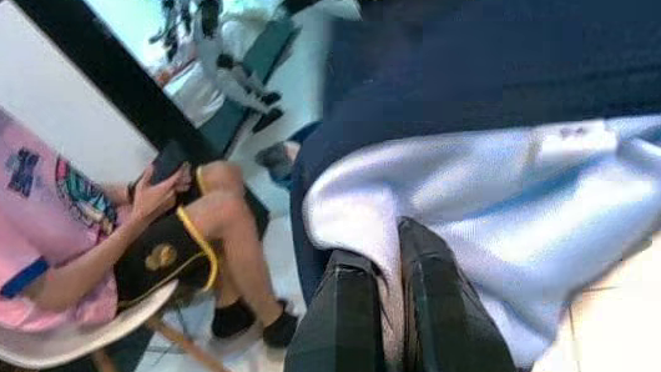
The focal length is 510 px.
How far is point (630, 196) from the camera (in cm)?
10.9
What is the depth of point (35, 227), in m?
0.922
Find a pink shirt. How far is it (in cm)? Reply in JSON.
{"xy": [23, 214], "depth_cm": 91.2}
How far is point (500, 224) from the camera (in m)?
0.108
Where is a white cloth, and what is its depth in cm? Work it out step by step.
Pixel: (538, 207)
Endpoints: (517, 128), (542, 350)
Apparent size = √((542 - 517)² + (350 - 128)²) = 223 px
True size ≈ 4.6 cm
Distance from the camera = focal length × true size / apparent size = 510 × 4.6 / 223 = 10.5 cm
